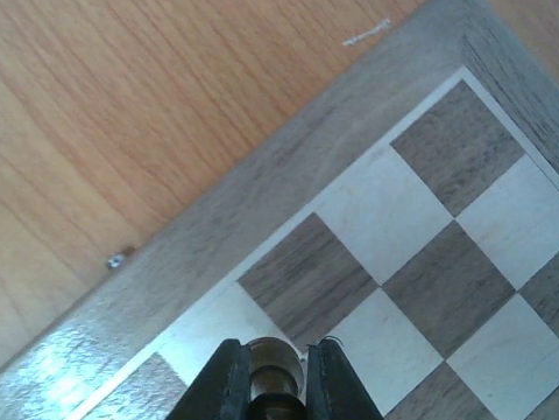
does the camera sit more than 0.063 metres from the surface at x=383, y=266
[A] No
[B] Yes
B
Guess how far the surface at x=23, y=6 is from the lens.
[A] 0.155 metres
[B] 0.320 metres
A
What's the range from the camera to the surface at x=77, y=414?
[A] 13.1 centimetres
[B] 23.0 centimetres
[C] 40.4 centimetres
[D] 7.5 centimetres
A
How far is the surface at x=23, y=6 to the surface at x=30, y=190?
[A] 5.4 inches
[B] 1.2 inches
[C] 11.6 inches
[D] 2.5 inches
D
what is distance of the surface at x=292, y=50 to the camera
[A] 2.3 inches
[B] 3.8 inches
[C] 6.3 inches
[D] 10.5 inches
C
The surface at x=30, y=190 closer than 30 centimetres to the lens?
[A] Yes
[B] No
A
